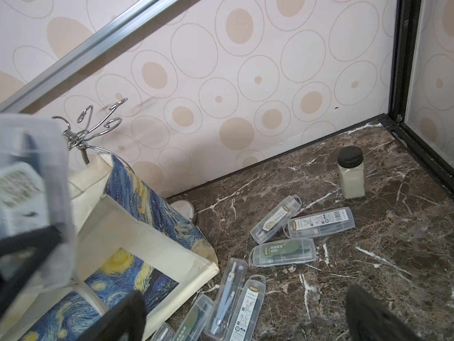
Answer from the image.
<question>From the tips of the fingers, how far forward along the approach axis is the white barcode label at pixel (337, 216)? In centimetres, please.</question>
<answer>Approx. 27.3 cm</answer>
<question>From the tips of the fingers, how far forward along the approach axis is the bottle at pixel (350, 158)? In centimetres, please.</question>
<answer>Approx. 29.0 cm</answer>
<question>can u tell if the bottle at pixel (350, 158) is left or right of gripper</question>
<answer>Right</answer>
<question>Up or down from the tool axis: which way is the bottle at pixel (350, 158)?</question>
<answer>Down</answer>
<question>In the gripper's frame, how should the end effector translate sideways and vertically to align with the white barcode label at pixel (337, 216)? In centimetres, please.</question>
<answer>Right: 18.2 cm, down: 15.1 cm</answer>
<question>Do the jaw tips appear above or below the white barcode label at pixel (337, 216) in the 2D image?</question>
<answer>Below</answer>
